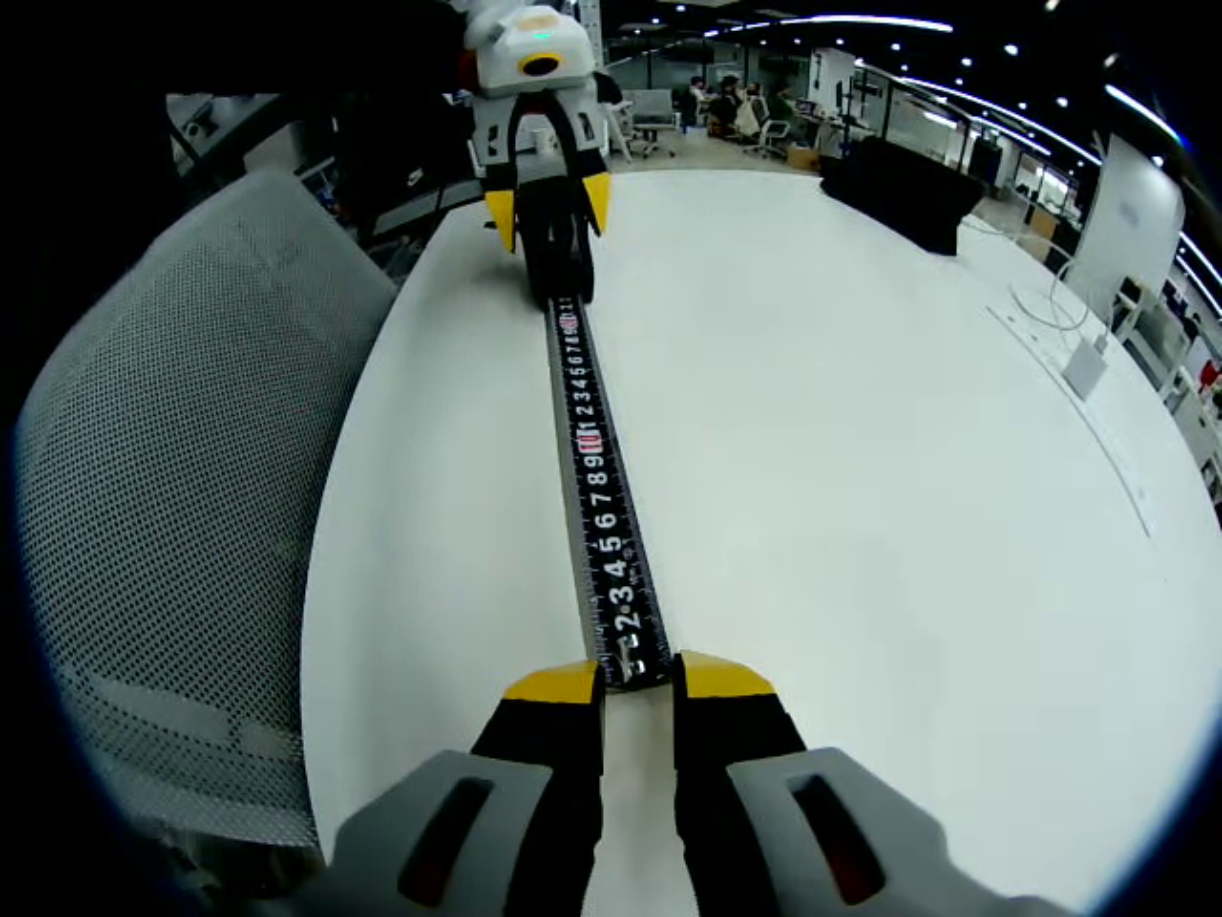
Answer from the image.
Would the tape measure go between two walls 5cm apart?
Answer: yes
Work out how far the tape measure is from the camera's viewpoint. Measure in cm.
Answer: 12.3
